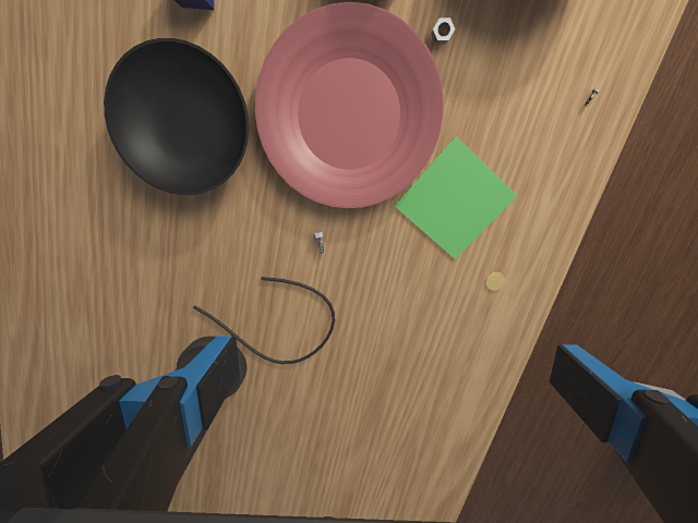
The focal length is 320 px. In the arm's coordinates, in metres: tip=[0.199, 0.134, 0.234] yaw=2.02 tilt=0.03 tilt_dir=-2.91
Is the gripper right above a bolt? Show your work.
Bolt: at (319, 236)
Spot straight below the gripper: (366, 225)
Error right in the picture ≈ -0.057 m
Error up in the picture ≈ -0.014 m
Picture right, in the arm's axes = (cos(yaw), sin(yaw)) = (cos(2.02), sin(2.02)) = (-0.434, 0.901)
Picture up, in the arm's axes = (-sin(yaw), cos(yaw)) = (-0.901, -0.434)
Move = error right × picture right + error up × picture up = -0.057 × (-0.434, 0.901) + (-0.014) × (-0.901, -0.434) = (0.037, -0.045) m
Goal = tip + move = (0.199, 0.134) + (0.037, -0.045) = (0.236, 0.089) m
Distance to move = √(0.037² + (-0.045)²) = 0.058 m
Lined up (within 0.02 m)? 0.058 ≥ 0.02, so no
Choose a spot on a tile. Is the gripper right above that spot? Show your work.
Tile: at (455, 198)
Spot straight below the gripper: (366, 225)
Error right in the picture ≈ 0.103 m
Error up in the picture ≈ 0.032 m
Picture right, in the arm's axes = (cos(yaw), sin(yaw)) = (cos(2.02), sin(2.02)) = (-0.434, 0.901)
Picture up, in the arm's axes = (-sin(yaw), cos(yaw)) = (-0.901, -0.434)
Move = error right × picture right + error up × picture up = 0.103 × (-0.434, 0.901) + 0.032 × (-0.901, -0.434) = (-0.074, 0.079) m
Goal = tip + move = (0.199, 0.134) + (-0.074, 0.079) = (0.125, 0.213) m
Distance to move = √((-0.074)² + 0.079²) = 0.108 m
Lined up (within 0.02 m)? 0.108 ≥ 0.02, so no
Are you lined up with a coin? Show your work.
Coin: at (494, 281)
Spot straight below the gripper: (366, 225)
Error right in the picture ≈ 0.163 m
Error up in the picture ≈ -0.070 m
Picture right, in the arm's axes = (cos(yaw), sin(yaw)) = (cos(2.02), sin(2.02)) = (-0.434, 0.901)
Picture up, in the arm's axes = (-sin(yaw), cos(yaw)) = (-0.901, -0.434)
Move = error right × picture right + error up × picture up = 0.163 × (-0.434, 0.901) + (-0.070) × (-0.901, -0.434) = (-0.008, 0.177) m
Goal = tip + move = (0.199, 0.134) + (-0.008, 0.177) = (0.191, 0.311) m
Distance to move = √((-0.008)² + 0.177²) = 0.177 m
Lined up (within 0.02 m)? 0.177 ≥ 0.02, so no
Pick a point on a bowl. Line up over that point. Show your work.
Bowl: at (176, 116)
Spot straight below the gripper: (366, 225)
Error right in the picture ≈ -0.216 m
Error up in the picture ≈ 0.119 m
Picture right, in the arm's axes = (cos(yaw), sin(yaw)) = (cos(2.02), sin(2.02)) = (-0.434, 0.901)
Picture up, in the arm's axes = (-sin(yaw), cos(yaw)) = (-0.901, -0.434)
Move = error right × picture right + error up × picture up = -0.216 × (-0.434, 0.901) + 0.119 × (-0.901, -0.434) = (-0.013, -0.246) m
Goal = tip + move = (0.199, 0.134) + (-0.013, -0.246) = (0.186, -0.112) m
Distance to move = √((-0.013)² + (-0.246)²) = 0.246 m
Lined up to begin with (within 0.02 m)? 0.246 ≥ 0.02, so no
